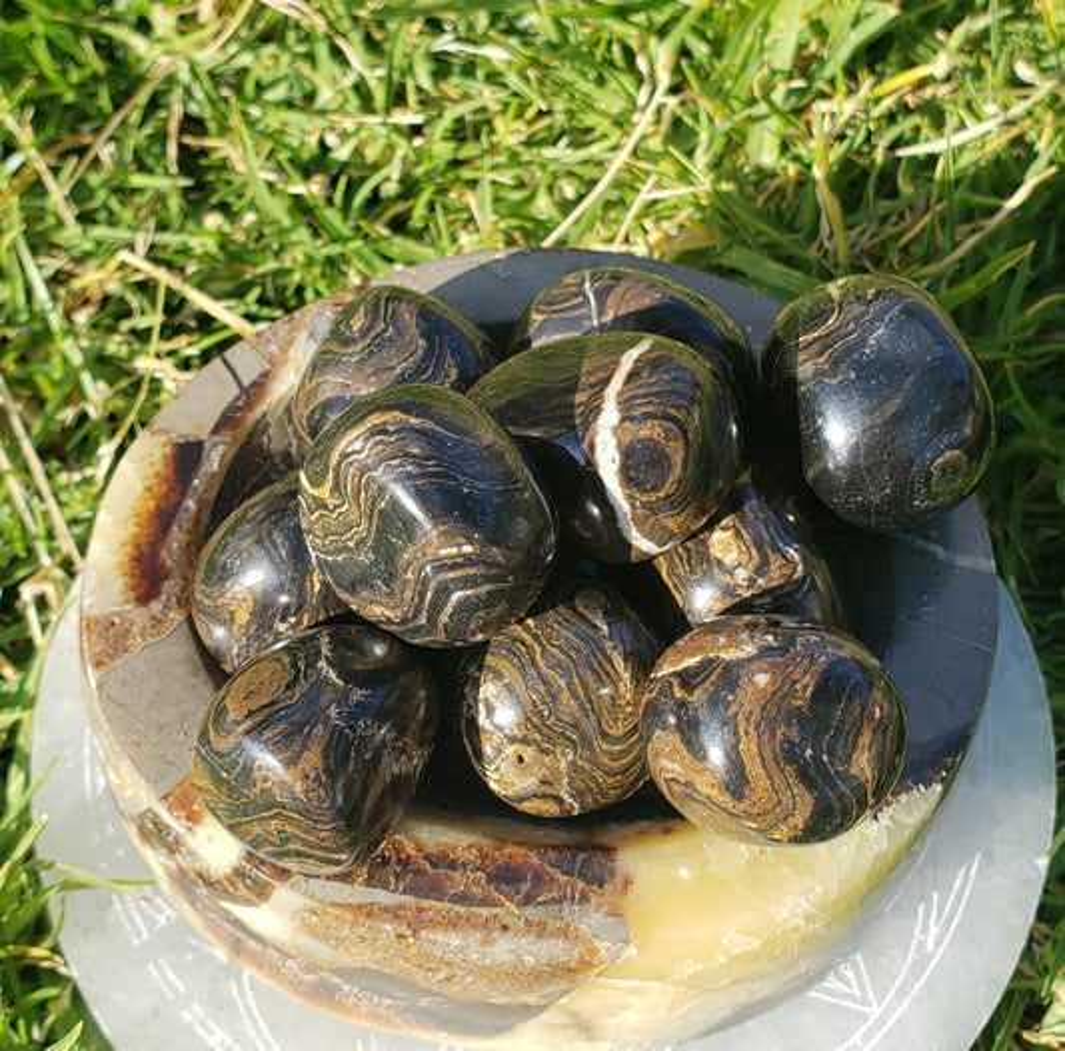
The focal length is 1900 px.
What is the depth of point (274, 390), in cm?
24.4
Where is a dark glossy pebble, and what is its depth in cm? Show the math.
Position in the image: (622, 436)
Endpoints: (508, 358), (720, 504)
Apparent size = sqrt((720 - 508)^2 + (504 - 358)^2) = 257 px
Physical size: about 2.8 cm
Depth = focal length * physical size / apparent size = 1900 * 2.8 / 257 = 20.7 cm
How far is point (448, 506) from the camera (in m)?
0.198
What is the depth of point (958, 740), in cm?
21.6
